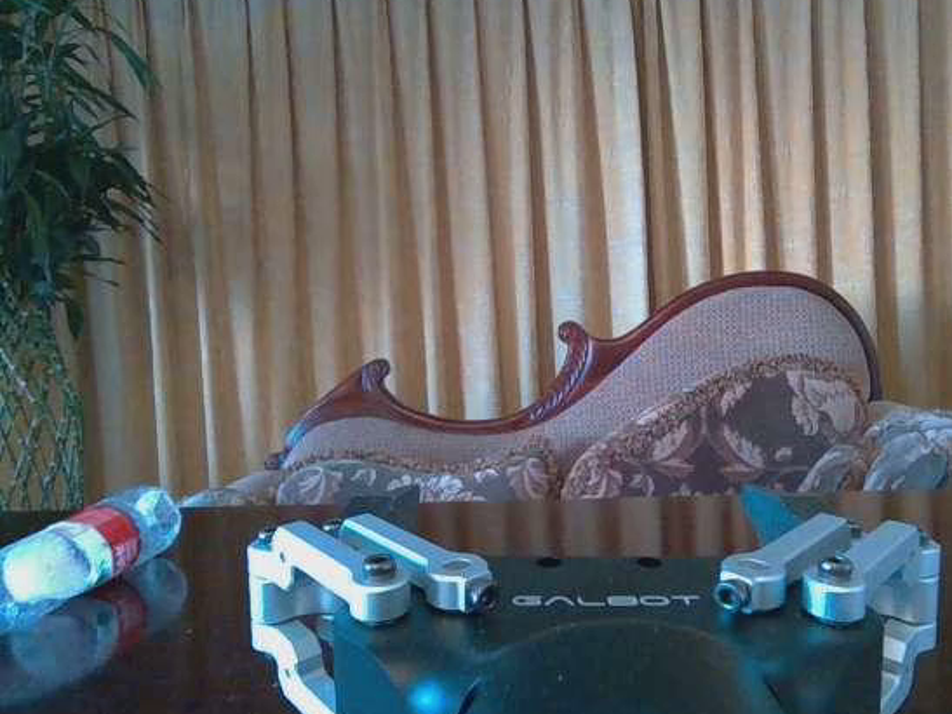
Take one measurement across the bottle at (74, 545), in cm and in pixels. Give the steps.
Actual size ≈ 5.5 cm
Endpoints: (62, 522), (96, 584)
Size in pixels = √((96 − 62)² + (584 − 522)²) = 71 px
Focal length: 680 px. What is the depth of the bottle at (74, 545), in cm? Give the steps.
Distance = focal length × actual size / size in pixels = 680 × 5.5 / 71 = 52.7 cm
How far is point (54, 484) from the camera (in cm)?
196.9
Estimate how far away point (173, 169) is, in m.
2.533
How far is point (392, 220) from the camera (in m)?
2.465
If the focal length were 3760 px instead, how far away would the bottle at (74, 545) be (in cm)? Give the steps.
Distance = focal length × actual size / size in pixels = 3760 × 5.5 / 71 = 291.3 cm
